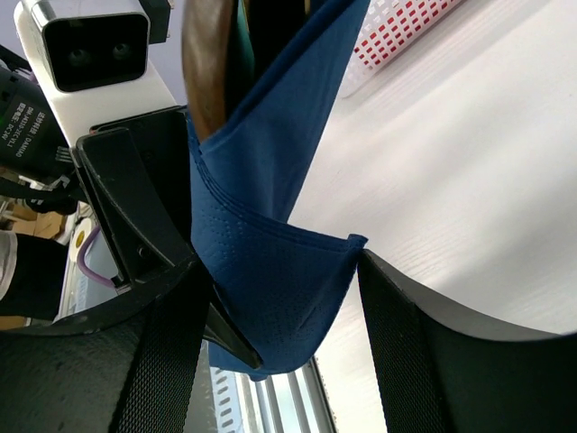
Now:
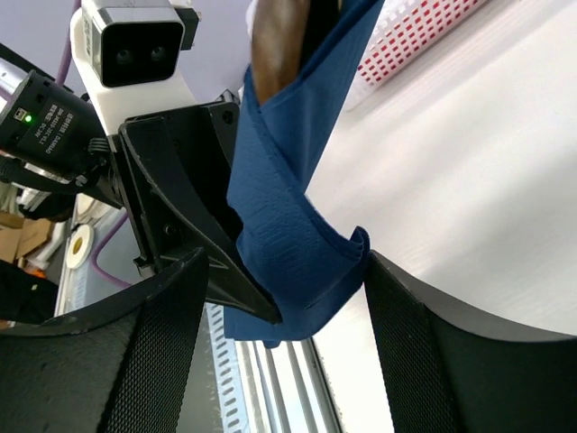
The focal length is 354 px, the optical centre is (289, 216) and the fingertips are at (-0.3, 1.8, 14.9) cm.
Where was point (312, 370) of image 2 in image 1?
[313, 393]
